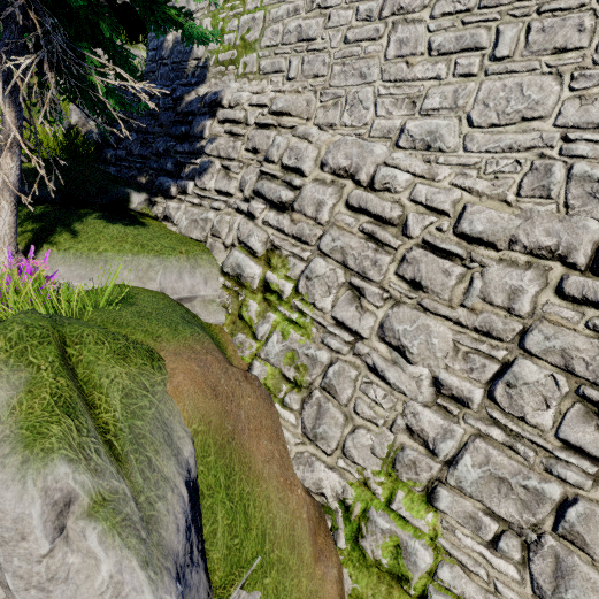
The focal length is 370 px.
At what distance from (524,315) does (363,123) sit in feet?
11.5

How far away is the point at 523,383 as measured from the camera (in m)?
3.61

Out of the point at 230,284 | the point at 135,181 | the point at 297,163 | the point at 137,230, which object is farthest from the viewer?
the point at 135,181

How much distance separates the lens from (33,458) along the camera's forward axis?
211 centimetres

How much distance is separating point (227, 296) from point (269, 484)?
10.5 feet

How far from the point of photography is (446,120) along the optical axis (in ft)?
14.8

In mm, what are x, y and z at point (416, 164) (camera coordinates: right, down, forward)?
(1525, -1743, 4674)

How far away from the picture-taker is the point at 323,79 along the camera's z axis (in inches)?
231

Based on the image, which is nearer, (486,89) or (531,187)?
(531,187)

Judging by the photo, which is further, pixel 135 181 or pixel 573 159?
pixel 135 181

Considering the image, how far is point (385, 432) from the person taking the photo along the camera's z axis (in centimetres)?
442

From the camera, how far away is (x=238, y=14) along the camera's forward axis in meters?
7.32

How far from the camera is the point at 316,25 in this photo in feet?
19.5

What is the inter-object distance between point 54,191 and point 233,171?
143 inches

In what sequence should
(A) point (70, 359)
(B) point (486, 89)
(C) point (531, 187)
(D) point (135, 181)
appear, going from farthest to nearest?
(D) point (135, 181) > (B) point (486, 89) > (C) point (531, 187) > (A) point (70, 359)

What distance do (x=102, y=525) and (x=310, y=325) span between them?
338 cm

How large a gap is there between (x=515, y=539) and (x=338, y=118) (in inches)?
228

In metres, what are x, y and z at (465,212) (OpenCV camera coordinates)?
(1.87, -0.99, 4.06)

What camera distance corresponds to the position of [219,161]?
6.94 meters

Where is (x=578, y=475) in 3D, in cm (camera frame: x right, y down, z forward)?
(258, 162, 330)

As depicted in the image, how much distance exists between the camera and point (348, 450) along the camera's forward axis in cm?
455

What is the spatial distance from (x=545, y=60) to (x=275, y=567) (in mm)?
5914
